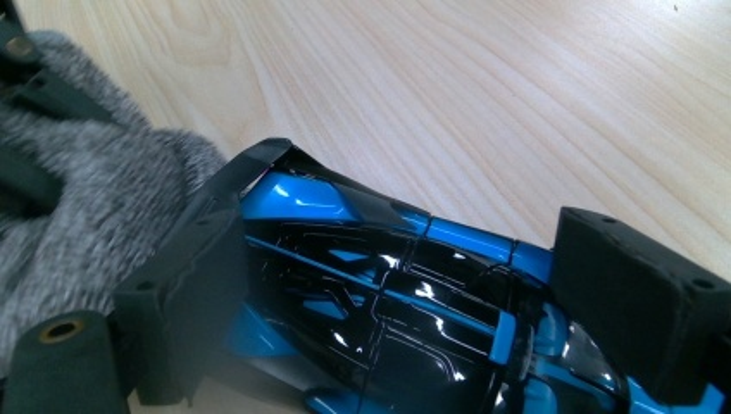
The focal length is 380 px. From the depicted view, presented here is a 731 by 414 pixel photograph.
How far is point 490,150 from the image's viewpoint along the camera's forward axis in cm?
15.2

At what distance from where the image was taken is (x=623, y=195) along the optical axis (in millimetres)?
139

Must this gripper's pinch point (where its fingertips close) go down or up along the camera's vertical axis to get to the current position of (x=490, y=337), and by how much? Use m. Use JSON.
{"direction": "down", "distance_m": 0.024}

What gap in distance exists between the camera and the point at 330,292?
9.4 cm

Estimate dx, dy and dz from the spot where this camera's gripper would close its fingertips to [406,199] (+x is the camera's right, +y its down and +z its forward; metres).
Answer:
(0.007, -0.009, 0.031)

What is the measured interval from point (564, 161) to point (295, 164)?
4.27 inches

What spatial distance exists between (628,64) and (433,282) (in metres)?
0.156

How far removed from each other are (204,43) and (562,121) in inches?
7.04

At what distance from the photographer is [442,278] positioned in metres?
0.094

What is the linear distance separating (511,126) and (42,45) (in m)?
0.172

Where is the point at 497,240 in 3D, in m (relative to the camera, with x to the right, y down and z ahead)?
(0.034, 0.009, 0.097)

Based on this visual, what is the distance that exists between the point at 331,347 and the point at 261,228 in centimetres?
3.4

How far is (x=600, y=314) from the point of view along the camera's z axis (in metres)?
0.074

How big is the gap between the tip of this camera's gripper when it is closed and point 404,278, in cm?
2.6

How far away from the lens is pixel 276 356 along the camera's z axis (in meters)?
0.080

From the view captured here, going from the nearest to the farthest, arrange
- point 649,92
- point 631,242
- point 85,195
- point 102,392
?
point 102,392 → point 631,242 → point 85,195 → point 649,92

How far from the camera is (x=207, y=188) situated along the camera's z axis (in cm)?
9.6

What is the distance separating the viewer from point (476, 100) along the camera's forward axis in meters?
0.166

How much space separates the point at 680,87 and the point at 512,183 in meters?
0.094

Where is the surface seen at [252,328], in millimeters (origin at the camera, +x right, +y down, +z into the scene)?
(-25, 27, 83)

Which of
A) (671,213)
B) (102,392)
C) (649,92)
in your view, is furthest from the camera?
(649,92)

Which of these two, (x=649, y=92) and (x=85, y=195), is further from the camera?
(x=649, y=92)

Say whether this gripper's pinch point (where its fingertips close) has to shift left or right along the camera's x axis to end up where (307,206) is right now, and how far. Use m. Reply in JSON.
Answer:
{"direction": "left", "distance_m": 0.025}

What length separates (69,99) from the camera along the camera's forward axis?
0.386ft

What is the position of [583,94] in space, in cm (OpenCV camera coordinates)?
(9.6, -5.0, 16.4)

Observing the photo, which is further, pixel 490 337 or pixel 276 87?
pixel 276 87
